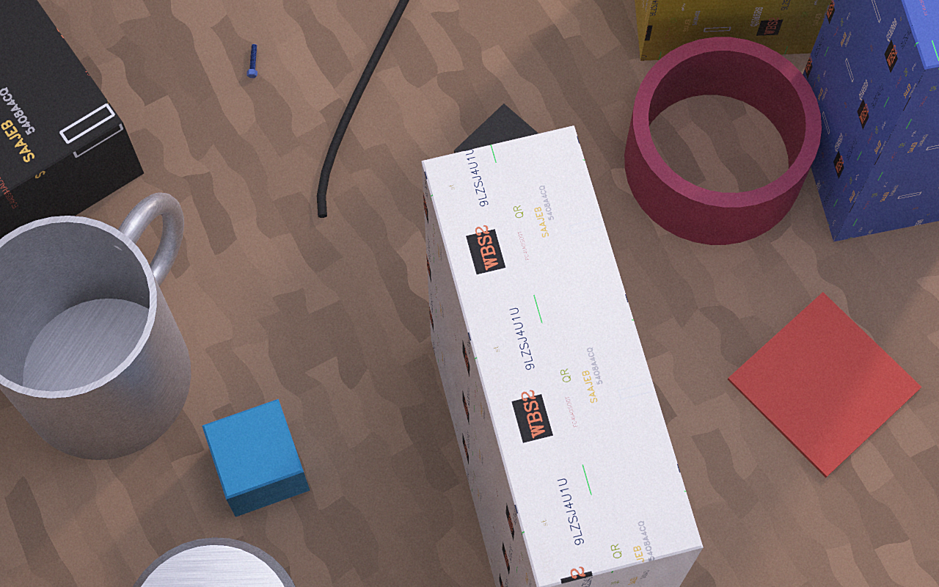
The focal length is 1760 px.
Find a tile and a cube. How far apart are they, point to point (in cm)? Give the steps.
Tile: at (824, 384), depth ≈ 85.0 cm
Cube: at (255, 458), depth ≈ 80.1 cm
Gap in the image plane ≈ 27.1 cm
Depth gap = 85.0 − 80.1 = 4.9 cm
Distance = √(gap in the image plane² + depth gap²) = √(27.1² + 4.9²) = 27.5 cm
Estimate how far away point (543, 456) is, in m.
0.621
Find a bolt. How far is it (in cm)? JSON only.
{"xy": [251, 69], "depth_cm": 90.5}
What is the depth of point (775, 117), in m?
0.894
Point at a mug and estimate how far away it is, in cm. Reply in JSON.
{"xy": [92, 329], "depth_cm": 85.7}
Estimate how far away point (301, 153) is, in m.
0.894
